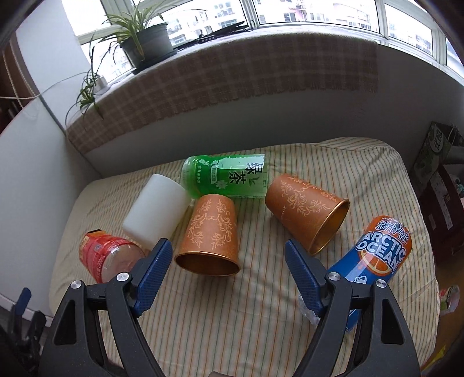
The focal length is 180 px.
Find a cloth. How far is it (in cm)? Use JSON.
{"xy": [232, 319], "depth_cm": 16.7}
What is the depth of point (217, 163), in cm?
23.4
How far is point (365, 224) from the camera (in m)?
0.179
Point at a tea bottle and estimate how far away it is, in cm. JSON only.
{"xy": [225, 175], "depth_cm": 22.7}
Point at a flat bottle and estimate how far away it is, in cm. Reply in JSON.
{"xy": [109, 255], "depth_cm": 16.9}
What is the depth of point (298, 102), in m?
0.324
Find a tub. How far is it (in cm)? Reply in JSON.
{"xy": [157, 210], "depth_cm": 21.5}
